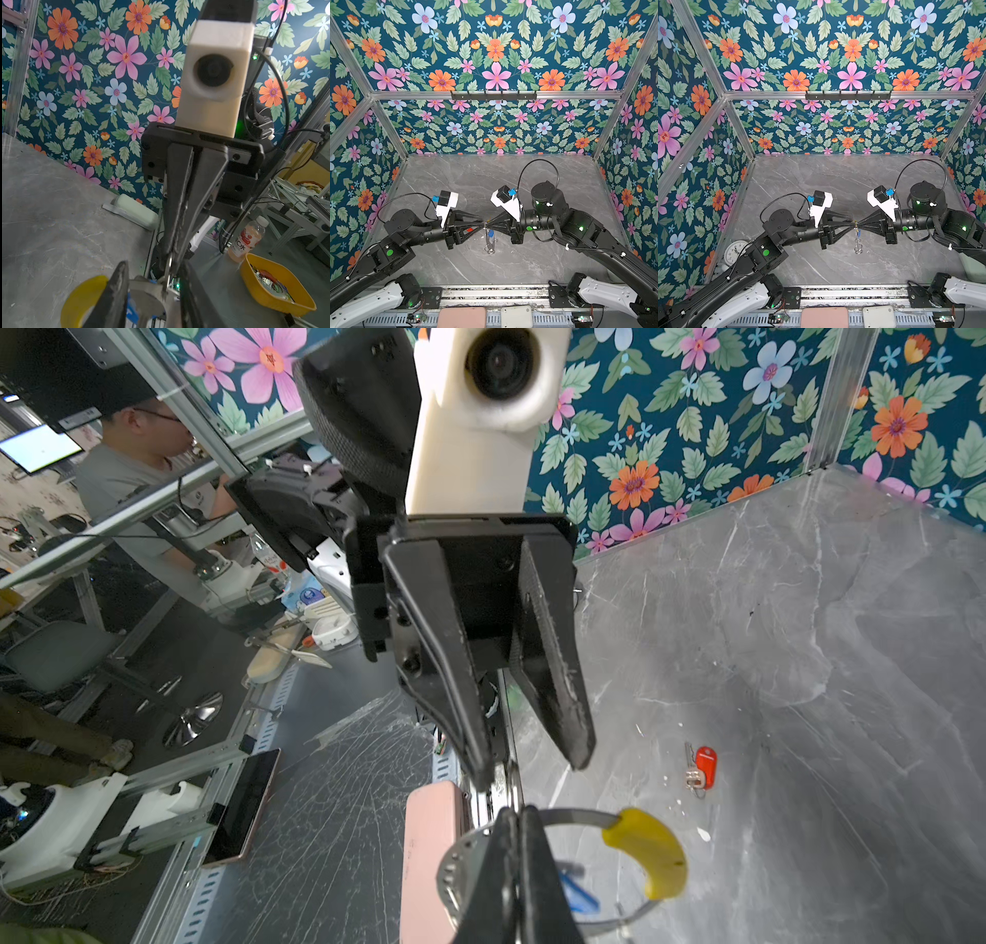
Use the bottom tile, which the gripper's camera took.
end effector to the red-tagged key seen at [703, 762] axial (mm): 233
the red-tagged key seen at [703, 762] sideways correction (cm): right 22
